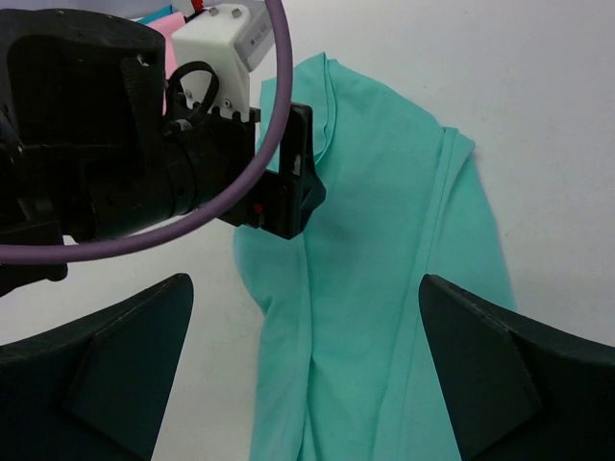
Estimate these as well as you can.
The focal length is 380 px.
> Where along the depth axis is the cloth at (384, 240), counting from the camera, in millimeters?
That's 397 millimeters.
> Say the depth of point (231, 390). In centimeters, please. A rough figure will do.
Approximately 39 centimeters.
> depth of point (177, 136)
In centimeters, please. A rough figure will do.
The depth is 24 centimeters.
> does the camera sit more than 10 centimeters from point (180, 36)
yes
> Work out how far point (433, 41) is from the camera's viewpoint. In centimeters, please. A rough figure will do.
The camera is 49 centimeters from point (433, 41).
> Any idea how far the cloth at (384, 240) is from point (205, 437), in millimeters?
Just about 271 millimeters.
